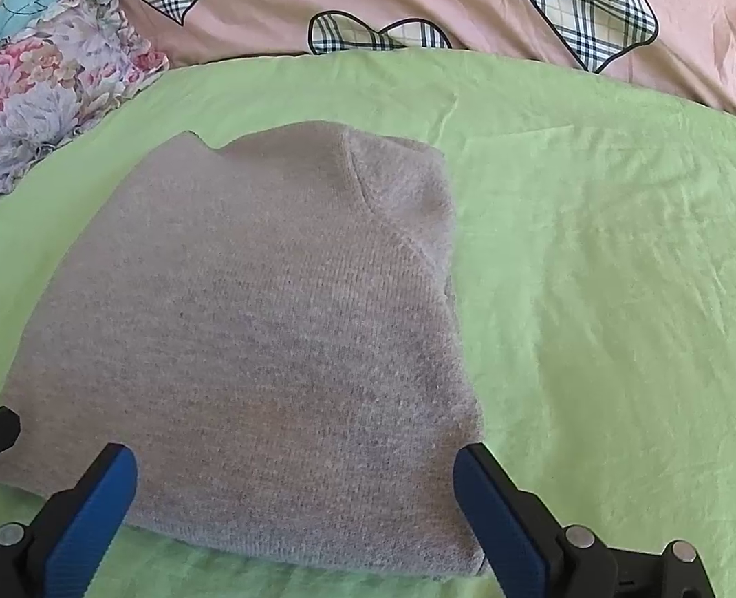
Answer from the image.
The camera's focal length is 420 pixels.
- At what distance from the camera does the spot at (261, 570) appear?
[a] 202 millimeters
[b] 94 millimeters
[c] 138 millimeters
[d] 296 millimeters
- c
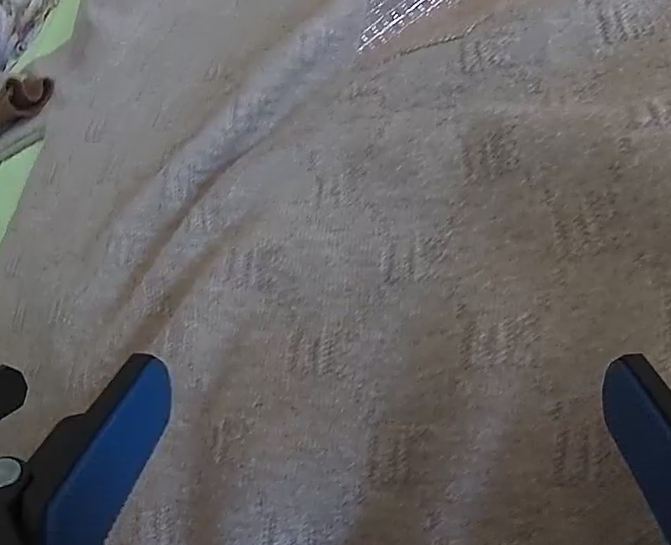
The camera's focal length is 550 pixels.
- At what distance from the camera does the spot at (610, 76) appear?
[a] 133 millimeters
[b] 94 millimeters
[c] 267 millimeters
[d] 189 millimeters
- d
